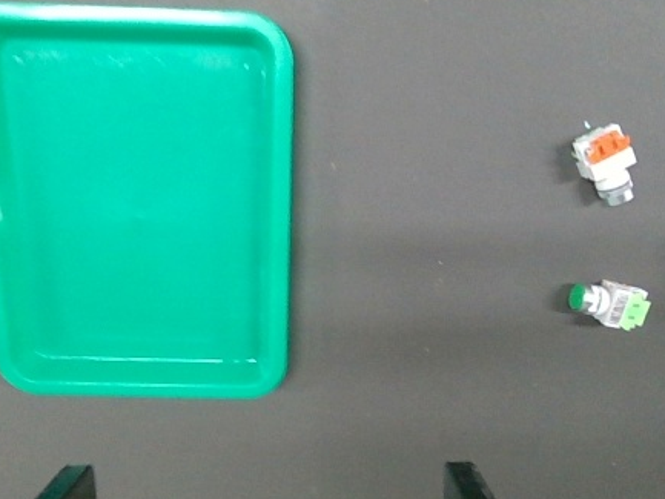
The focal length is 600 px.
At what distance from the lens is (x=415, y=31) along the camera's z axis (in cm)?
49.7

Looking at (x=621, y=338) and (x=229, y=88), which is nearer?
(x=229, y=88)

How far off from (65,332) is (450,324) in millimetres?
363

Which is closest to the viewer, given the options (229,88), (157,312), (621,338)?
(229,88)

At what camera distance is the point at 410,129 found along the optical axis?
517 mm

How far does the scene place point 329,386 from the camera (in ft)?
1.887

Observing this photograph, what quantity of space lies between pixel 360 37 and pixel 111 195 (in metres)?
0.250

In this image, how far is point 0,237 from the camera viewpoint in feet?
1.624

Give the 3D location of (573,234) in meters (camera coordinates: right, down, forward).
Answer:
(0.220, -0.014, 0.551)

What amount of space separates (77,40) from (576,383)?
0.551 metres

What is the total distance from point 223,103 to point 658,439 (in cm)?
54.4

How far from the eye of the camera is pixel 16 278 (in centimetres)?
51.5

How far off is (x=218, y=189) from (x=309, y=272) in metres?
0.110

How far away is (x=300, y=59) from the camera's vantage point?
496 mm

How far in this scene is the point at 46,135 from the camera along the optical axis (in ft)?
1.635

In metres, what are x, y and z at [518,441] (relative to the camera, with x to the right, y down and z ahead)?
(0.189, 0.196, 0.603)

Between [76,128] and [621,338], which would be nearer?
[76,128]

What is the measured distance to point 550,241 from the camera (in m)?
0.551

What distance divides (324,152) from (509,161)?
0.162 m

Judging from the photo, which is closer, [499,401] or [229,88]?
[229,88]

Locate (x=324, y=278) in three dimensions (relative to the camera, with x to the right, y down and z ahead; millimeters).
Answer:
(-7, 27, 547)

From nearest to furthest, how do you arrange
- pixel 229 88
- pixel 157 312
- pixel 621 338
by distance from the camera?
pixel 229 88, pixel 157 312, pixel 621 338

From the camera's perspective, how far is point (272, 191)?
0.494 meters
